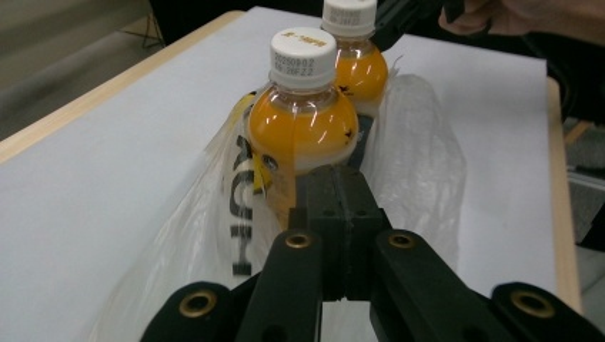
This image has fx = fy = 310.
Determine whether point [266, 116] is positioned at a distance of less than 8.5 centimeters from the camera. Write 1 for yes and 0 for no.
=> 0
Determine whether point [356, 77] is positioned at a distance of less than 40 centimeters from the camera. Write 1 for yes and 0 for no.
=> 1
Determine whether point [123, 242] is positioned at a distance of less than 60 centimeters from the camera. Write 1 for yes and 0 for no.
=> 1
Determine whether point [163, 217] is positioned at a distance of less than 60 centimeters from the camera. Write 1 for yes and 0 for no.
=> 1
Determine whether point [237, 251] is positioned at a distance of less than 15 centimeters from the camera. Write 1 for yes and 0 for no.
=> 0
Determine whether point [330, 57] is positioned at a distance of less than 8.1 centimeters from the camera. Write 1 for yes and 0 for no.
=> 0
